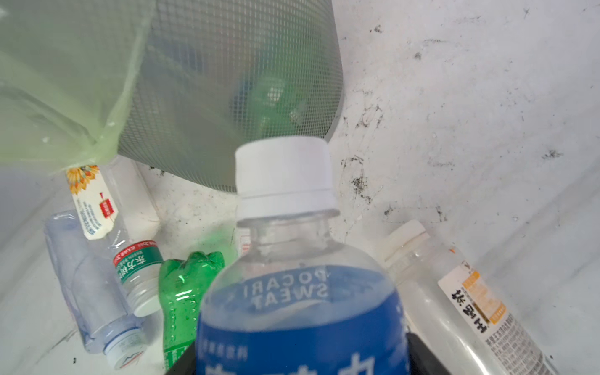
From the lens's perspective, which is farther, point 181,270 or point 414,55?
point 414,55

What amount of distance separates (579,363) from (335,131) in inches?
9.94

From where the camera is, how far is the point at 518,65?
256 mm

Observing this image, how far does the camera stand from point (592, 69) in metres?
0.236

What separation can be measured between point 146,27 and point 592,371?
0.319 meters

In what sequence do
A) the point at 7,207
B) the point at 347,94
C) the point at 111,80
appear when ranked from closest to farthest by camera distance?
the point at 111,80 < the point at 347,94 < the point at 7,207

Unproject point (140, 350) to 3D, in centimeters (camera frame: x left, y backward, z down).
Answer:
(15.5, -27.7, 14.8)

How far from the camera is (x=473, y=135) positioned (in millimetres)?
253

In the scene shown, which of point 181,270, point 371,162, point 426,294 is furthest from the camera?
point 371,162

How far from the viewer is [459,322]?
17.5cm

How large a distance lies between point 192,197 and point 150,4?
0.253 meters

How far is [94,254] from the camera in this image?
28.9cm

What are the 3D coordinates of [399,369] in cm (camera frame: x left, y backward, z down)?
(-2.4, -6.8, 4.1)

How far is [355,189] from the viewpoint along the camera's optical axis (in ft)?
0.900

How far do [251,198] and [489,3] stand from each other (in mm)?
335

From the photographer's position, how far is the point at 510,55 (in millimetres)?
261

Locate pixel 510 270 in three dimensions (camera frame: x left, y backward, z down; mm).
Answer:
(-164, -217, 60)

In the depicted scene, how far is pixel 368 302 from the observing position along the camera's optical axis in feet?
0.220

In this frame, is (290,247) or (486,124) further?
(486,124)

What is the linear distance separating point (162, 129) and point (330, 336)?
14.5cm

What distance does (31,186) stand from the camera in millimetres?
435

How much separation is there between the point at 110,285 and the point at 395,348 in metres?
0.305

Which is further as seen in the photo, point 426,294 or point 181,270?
point 181,270
